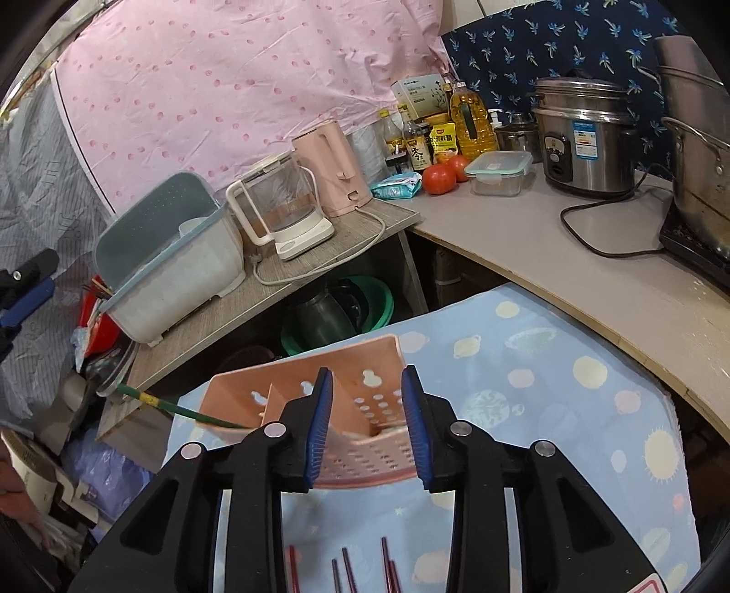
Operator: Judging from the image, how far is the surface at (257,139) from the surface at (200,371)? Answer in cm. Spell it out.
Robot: sixty-seven centimetres
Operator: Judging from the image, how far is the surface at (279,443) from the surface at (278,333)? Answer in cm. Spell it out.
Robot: seventy-seven centimetres
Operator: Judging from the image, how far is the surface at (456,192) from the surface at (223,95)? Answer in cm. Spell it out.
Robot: seventy centimetres
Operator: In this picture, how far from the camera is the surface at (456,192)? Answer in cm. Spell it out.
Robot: sixty-four centimetres
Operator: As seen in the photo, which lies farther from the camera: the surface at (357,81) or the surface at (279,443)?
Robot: the surface at (357,81)
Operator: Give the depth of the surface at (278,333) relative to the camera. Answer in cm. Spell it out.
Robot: eighty centimetres
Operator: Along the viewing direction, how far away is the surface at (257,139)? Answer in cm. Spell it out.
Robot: sixty-seven centimetres
